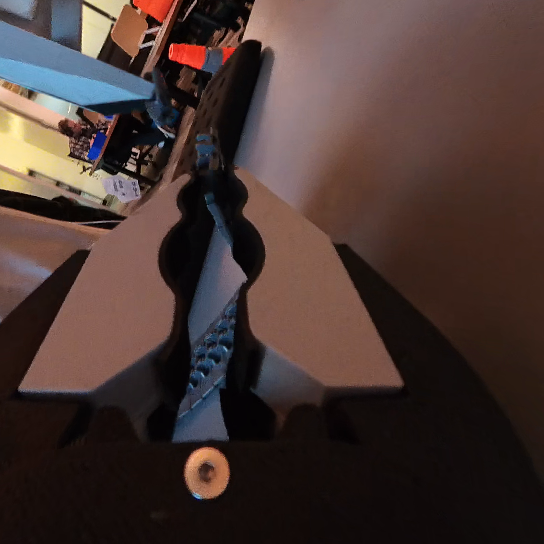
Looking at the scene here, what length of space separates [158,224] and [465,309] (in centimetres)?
8.3

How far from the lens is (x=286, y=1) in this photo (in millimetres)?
317

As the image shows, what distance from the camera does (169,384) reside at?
77 mm

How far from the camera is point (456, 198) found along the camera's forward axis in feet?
0.40

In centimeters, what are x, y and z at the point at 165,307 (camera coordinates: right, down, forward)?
(-2.2, 0.7, 7.9)

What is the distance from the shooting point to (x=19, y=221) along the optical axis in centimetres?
33.7

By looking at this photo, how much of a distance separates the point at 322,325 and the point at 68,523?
0.05 m

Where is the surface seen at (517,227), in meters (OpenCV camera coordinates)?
(0.060, -0.013, 0.107)

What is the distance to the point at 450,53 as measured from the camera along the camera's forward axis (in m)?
0.14

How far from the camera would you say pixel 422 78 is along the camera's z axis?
5.87 inches

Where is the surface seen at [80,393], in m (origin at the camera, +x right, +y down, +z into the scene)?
(-0.032, 0.019, 0.064)

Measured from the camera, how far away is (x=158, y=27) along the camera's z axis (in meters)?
2.52

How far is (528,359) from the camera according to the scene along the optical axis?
9.8 cm

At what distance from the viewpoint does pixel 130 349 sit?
71 millimetres
